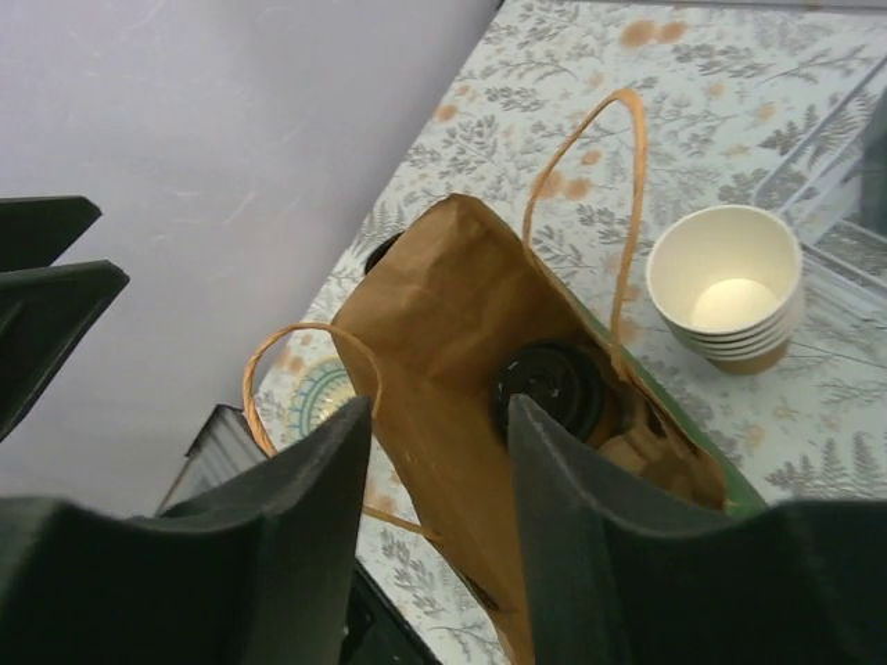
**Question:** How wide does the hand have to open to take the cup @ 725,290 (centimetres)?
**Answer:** I'd say 10.1 centimetres.

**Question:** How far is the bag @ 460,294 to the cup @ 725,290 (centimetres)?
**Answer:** It's about 16.5 centimetres.

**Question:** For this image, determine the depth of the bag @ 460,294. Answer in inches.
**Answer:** That's 14.1 inches.

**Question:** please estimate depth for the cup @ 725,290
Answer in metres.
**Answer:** That's 0.334 metres.

